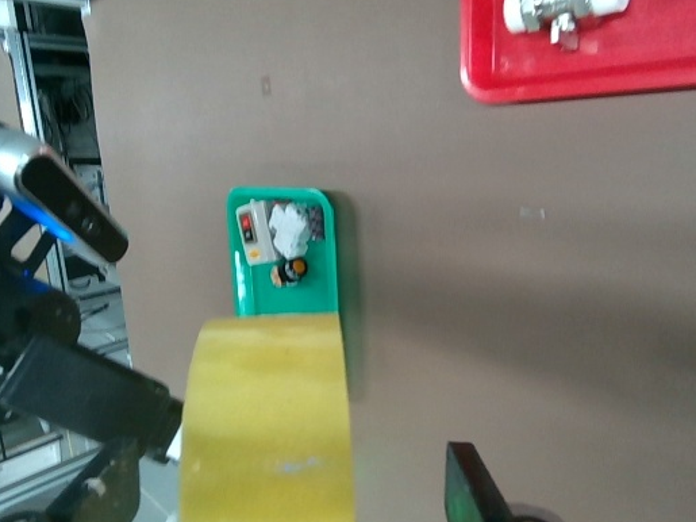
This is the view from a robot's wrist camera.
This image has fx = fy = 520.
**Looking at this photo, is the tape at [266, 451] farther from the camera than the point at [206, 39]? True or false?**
False.

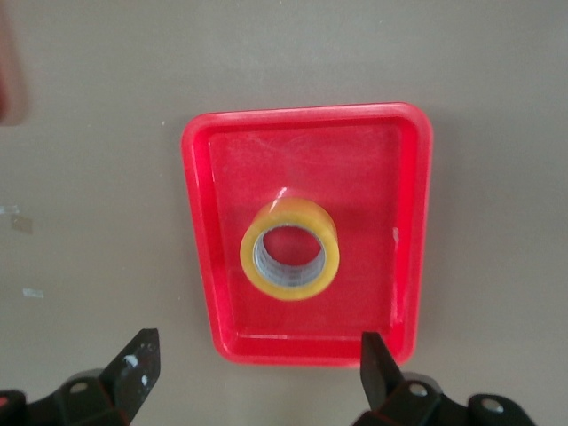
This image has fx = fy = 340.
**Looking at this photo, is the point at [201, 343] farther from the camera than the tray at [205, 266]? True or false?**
True.

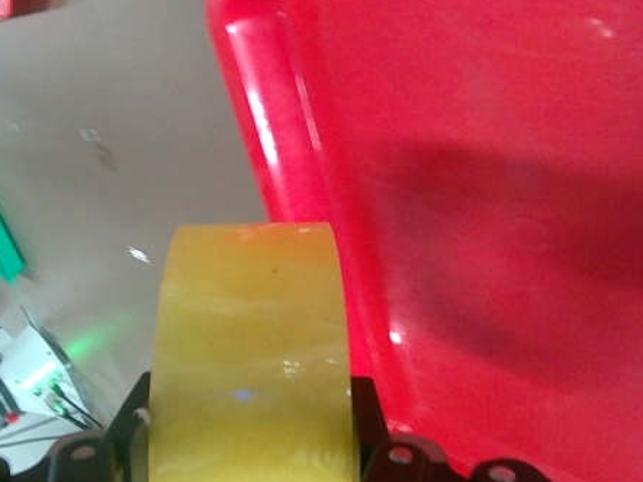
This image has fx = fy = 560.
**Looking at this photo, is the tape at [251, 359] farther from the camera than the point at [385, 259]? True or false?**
False.

